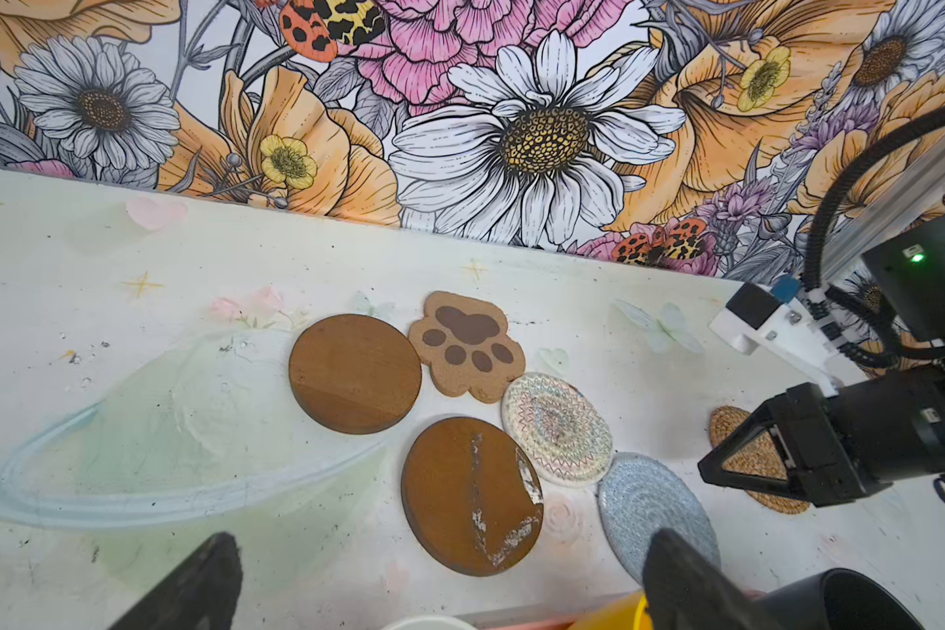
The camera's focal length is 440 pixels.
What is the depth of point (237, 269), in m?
0.419
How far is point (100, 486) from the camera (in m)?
0.267
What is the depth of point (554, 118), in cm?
49.5
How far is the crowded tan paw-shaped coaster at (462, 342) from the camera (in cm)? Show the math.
Physical size ≈ 12.9 cm
Edge pixels: (437, 292), (498, 401)
Size in pixels = √((498 - 437)² + (401 - 292)²) = 125 px
Depth = focal length × physical size / size in pixels = 440 × 12.9 / 125 = 45.4 cm
